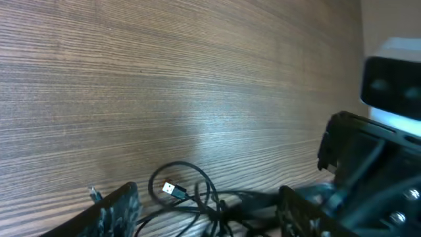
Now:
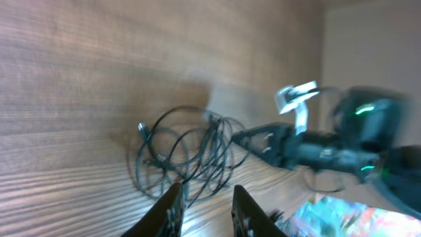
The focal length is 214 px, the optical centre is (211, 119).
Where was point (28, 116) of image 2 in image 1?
[36, 136]
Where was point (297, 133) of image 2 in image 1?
moved
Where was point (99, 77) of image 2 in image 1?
[105, 90]
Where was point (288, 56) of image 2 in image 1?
[318, 47]
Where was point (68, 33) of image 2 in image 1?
[71, 50]
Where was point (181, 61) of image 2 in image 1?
[194, 65]
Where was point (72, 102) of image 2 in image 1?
[80, 118]
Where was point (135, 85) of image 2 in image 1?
[145, 95]
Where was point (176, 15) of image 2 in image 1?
[183, 18]
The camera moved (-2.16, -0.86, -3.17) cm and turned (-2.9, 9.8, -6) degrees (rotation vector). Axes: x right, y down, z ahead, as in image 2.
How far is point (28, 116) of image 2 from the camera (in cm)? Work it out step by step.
Match in image 1: (36, 136)
Lens distortion: small
Corrected for the turn = (36, 136) rotated by (2.9, -9.8, 6) degrees = (-36, 103)
Parallax in x = -36 − 28 = -64 px
Pixels from centre = -36 − 211 = -247 px
Depth = (focal length × move right − pixels from centre × move ahead) ÷ parallax = (214 × (-2.16) − (-247) × (-3.17)) ÷ (-64) = (-462.24 − 782.99) ÷ (-64) = -1245.23 ÷ (-64) = 19.5 cm
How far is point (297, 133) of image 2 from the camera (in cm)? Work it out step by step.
Match in image 1: it moved, so can't triangulate
Estimated depth ≈ 31.1 cm
